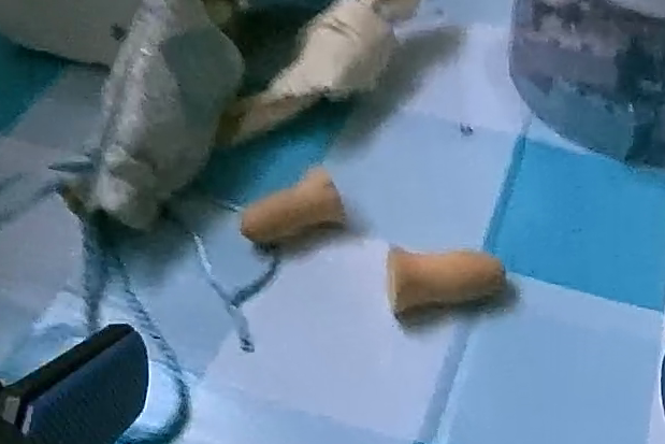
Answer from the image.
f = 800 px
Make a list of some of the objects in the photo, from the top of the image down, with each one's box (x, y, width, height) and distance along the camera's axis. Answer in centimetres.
- orange earplug: [238, 168, 108, 78]; 21.6 cm
- orange earplug: [387, 247, 119, 68]; 20.1 cm

